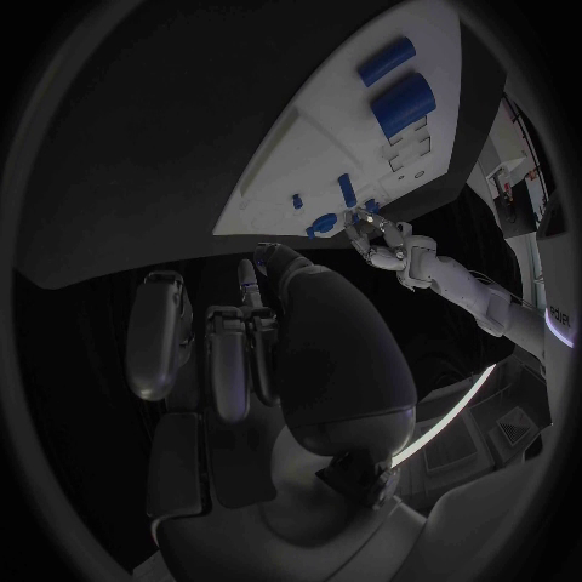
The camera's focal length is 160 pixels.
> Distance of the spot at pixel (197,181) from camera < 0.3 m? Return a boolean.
True
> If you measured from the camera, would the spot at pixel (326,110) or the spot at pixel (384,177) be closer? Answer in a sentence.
For the spot at pixel (326,110) versus the spot at pixel (384,177), closer to the camera is the spot at pixel (326,110).
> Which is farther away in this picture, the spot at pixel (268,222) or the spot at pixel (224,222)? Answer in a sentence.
In terms of distance to the camera, between the spot at pixel (268,222) and the spot at pixel (224,222) the larger belongs to the spot at pixel (268,222).
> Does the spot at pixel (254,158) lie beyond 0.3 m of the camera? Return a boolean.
False
